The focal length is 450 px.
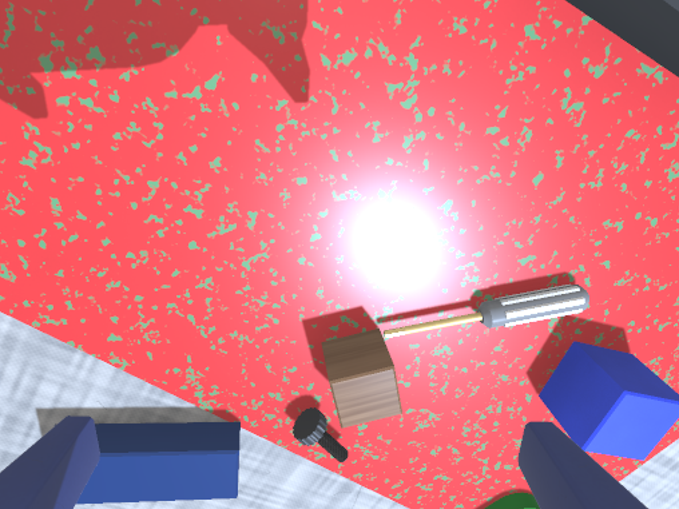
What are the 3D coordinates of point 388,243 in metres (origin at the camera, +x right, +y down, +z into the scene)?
(0.023, -0.005, 0.217)

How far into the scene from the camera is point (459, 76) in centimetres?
18.7

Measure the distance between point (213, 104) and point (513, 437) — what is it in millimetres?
264

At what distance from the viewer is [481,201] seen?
0.214 m

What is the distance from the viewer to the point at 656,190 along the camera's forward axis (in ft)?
0.745

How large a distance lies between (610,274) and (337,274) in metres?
0.146

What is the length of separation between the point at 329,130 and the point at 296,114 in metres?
0.016

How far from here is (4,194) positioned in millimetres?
178

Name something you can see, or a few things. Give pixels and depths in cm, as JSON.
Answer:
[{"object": "screwdriver", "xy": [512, 310], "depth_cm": 23.0}, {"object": "cube", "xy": [361, 378], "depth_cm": 21.1}, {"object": "bolt", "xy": [314, 430], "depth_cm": 24.0}, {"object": "block", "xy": [165, 462], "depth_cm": 22.9}]

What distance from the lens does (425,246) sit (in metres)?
0.221

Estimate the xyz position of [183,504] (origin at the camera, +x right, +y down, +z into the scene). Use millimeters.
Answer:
(-97, 154, 278)

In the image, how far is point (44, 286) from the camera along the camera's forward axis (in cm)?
19.9

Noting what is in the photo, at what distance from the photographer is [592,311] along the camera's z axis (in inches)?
10.07

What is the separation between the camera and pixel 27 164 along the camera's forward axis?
0.572 feet

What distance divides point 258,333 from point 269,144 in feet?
0.316
